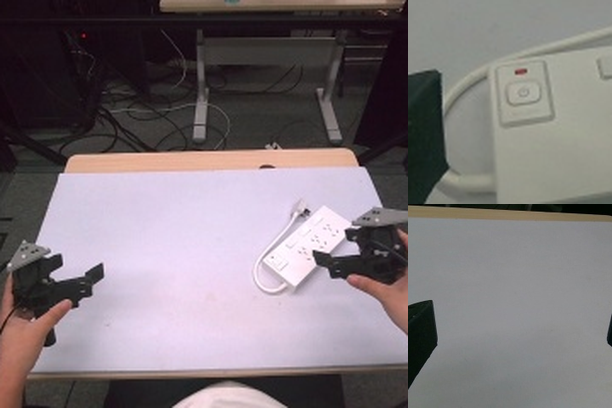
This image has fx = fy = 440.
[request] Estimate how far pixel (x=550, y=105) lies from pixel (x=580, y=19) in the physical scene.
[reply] 8.7 cm
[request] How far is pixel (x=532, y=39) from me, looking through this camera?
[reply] 29.0 cm
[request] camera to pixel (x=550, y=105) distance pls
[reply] 23.4 cm
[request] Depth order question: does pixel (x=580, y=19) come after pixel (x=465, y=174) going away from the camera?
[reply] yes
